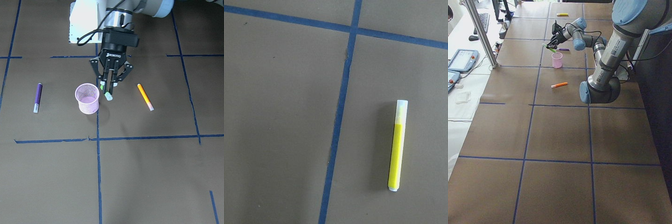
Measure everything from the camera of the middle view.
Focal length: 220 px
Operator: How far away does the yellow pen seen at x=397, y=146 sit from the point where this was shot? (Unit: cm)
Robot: 31.5 cm
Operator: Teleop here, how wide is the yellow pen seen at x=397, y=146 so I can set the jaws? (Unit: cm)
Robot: 1.6 cm
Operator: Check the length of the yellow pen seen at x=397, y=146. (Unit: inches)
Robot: 5.3 in
